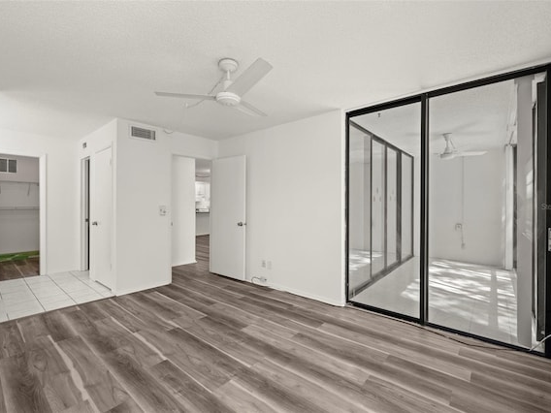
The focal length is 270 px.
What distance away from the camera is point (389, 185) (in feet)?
11.7

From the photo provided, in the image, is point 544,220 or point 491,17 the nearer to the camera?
point 491,17

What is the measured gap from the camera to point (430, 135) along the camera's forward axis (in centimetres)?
299

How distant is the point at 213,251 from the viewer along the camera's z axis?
503 cm

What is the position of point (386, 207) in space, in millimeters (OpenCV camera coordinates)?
(1443, 19, 3576)

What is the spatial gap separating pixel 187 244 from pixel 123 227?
2.15 meters

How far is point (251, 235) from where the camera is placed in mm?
4608

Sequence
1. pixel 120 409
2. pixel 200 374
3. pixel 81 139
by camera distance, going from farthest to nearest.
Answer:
pixel 81 139
pixel 200 374
pixel 120 409

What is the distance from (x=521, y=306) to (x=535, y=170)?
1239 mm

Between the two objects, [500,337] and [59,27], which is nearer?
[59,27]

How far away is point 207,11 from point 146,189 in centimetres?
301

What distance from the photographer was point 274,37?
198 centimetres

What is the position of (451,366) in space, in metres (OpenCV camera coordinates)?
(1.40, 1.29, 2.21)

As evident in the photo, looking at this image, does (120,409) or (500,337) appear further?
(500,337)

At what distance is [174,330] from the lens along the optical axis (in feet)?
8.95

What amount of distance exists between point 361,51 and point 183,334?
3019 millimetres

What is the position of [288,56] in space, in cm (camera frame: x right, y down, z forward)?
(10, -126, 226)

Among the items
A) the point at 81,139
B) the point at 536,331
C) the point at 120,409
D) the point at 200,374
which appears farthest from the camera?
the point at 81,139

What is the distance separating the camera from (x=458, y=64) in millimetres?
2413

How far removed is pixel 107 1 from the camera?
1.60 m

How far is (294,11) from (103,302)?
387 centimetres

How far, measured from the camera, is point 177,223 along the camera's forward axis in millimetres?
5564

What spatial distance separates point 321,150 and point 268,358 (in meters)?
2.60
